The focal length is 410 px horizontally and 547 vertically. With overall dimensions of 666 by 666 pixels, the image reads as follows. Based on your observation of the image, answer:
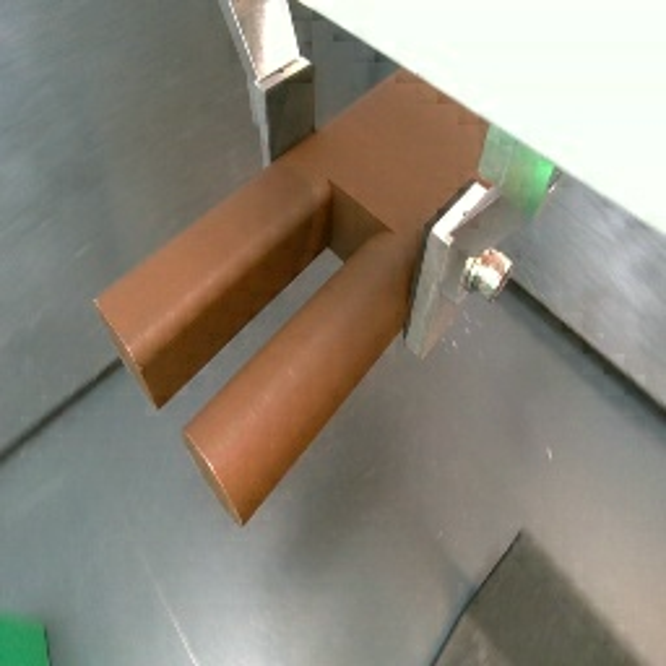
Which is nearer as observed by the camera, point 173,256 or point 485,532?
point 173,256

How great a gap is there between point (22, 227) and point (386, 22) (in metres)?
0.224

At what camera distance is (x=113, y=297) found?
0.122 meters

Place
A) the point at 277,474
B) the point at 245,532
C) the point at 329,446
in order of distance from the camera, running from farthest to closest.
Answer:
the point at 329,446 > the point at 245,532 > the point at 277,474

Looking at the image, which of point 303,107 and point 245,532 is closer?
point 303,107

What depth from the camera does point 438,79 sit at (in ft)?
0.247

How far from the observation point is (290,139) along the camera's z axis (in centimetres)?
16.3

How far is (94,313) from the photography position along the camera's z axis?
237mm

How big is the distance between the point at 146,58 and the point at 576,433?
30.3cm

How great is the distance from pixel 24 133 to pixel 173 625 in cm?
20.5

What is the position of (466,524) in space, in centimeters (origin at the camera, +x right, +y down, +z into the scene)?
(7.4, 7.4, 21.2)

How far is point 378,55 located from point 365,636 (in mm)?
307

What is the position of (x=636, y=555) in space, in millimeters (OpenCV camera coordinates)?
(159, 84, 206)

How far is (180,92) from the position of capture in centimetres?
25.3

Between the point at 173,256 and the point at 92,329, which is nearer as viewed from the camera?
the point at 173,256

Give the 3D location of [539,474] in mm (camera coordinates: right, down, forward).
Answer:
(119, 58, 224)

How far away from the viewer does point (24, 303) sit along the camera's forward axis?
22.0 centimetres

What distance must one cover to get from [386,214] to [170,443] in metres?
0.160

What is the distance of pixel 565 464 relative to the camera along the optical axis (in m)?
0.227

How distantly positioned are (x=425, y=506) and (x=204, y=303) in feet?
0.486

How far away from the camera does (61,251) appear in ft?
0.744

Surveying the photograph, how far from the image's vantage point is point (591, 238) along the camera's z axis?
25.0 centimetres

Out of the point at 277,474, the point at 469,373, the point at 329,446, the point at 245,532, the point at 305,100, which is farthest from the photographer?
the point at 469,373
